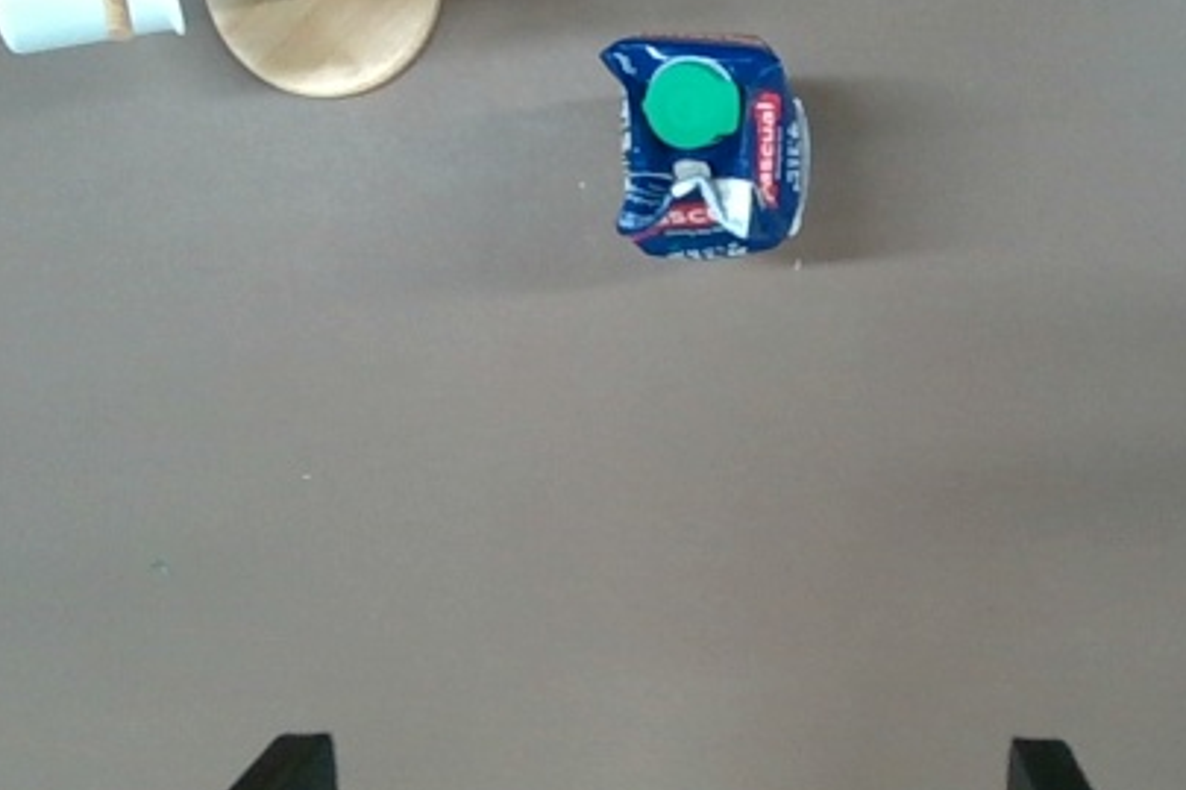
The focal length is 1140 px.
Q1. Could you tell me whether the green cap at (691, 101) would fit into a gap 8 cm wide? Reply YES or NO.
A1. YES.

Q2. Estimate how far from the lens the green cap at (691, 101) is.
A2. Depth: 41.1 cm.

